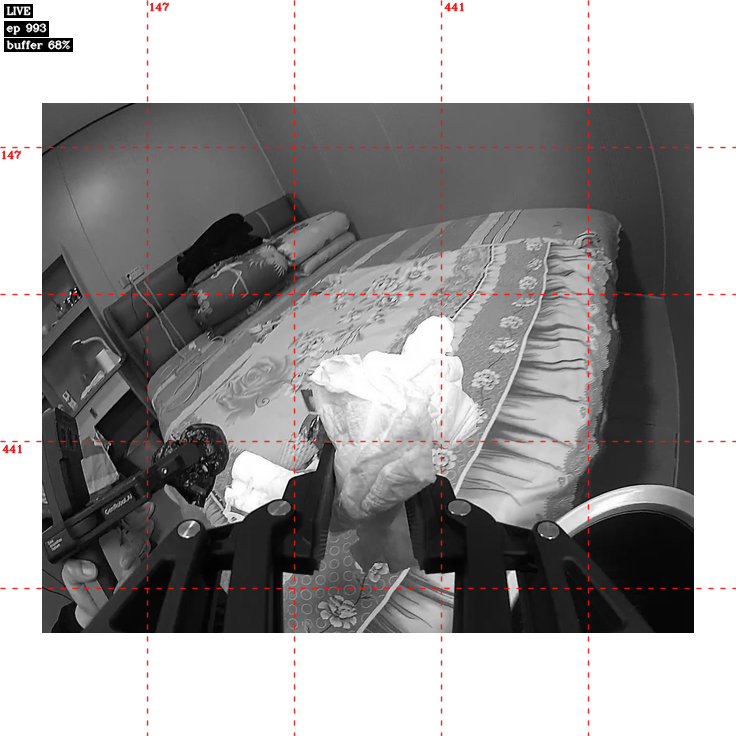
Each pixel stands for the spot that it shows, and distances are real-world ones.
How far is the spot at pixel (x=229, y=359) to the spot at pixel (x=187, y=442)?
1.107 metres or so.
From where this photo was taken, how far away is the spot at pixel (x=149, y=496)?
Maybe 0.162 metres.
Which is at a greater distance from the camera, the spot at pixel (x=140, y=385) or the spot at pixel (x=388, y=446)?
The more distant is the spot at pixel (x=140, y=385).
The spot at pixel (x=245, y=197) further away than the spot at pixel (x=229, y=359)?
Yes
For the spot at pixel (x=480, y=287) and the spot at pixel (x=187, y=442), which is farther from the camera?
The spot at pixel (x=480, y=287) is further away.
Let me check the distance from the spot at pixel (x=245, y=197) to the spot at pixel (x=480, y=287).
Roughly 2.272 metres.
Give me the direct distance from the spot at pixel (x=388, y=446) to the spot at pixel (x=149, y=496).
Close to 0.197 metres.
